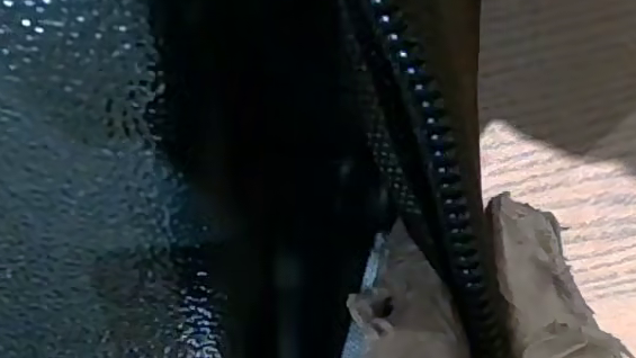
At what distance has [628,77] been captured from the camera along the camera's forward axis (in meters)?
0.224

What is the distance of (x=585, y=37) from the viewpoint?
21.9 cm

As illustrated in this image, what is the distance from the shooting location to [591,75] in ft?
0.738

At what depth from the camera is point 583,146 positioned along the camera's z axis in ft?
0.775

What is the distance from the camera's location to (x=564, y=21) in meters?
0.217
